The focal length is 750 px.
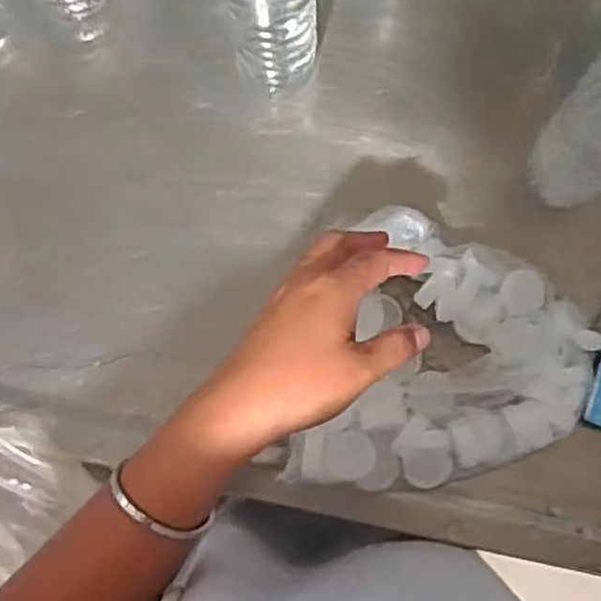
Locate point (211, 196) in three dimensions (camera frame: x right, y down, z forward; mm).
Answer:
(-63, -75, 556)

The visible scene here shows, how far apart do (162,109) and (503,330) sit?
0.315 metres

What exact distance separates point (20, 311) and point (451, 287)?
29.9 centimetres

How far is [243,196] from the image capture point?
1.812 feet

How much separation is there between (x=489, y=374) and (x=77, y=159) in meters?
0.340

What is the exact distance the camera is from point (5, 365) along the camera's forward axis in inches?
20.62

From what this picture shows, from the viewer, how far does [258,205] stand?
1.795 feet

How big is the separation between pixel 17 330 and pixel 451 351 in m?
0.300

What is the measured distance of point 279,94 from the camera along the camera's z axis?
587 mm

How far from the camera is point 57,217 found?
0.557 meters

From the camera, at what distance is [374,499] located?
0.502 meters

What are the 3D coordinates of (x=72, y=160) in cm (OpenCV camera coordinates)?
(-16.8, -10.3, 57.6)

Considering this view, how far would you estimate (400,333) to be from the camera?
38.5cm

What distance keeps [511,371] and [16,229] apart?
0.360 meters

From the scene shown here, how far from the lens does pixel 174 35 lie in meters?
0.620

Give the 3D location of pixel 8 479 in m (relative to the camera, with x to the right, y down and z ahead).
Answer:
(-0.204, 0.127, 0.538)

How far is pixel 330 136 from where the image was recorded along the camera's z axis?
0.548m
